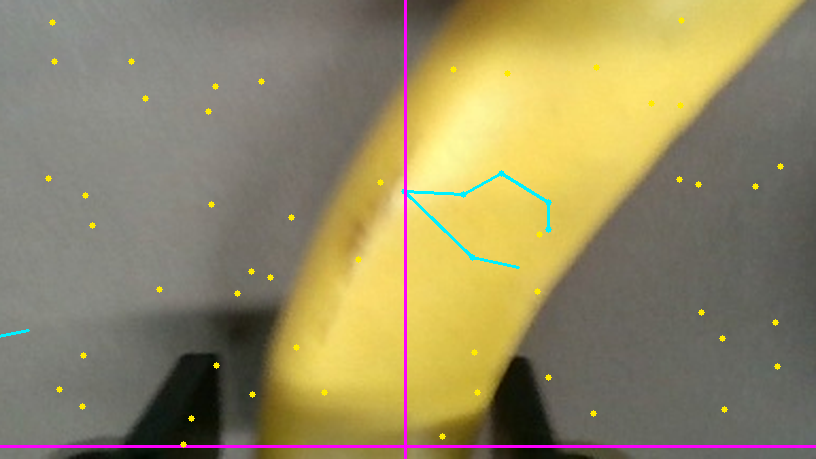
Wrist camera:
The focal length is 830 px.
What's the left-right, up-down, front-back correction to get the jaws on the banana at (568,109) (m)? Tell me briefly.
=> Move the gripper 0.033 meters to the right, 0.067 meters up and 0.045 meters back.
